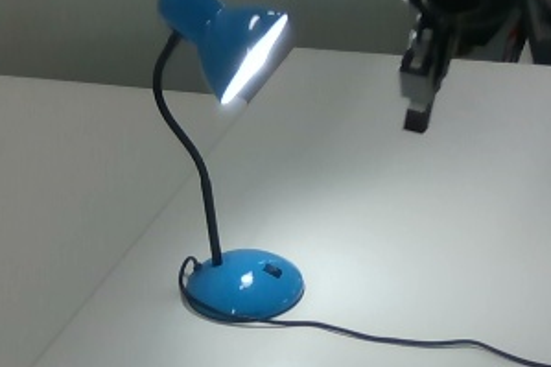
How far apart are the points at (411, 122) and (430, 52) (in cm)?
8.5
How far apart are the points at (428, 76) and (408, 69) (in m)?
0.019
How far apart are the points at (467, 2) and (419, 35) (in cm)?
4.8
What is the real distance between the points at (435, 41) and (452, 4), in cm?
3.4
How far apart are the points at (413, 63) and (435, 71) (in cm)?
5.0
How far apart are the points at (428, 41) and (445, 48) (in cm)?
2.8
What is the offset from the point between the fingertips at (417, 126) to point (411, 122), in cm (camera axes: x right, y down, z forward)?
-0.8, 0.0, -1.6
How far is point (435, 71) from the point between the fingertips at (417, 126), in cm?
7.0
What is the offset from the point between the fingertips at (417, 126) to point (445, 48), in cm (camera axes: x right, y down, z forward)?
1.2, -5.3, -7.7
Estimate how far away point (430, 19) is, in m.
0.969
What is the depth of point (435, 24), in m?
0.970
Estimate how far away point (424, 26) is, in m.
0.975
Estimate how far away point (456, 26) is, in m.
1.011
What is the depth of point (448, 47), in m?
0.997
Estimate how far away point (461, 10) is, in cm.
96.2
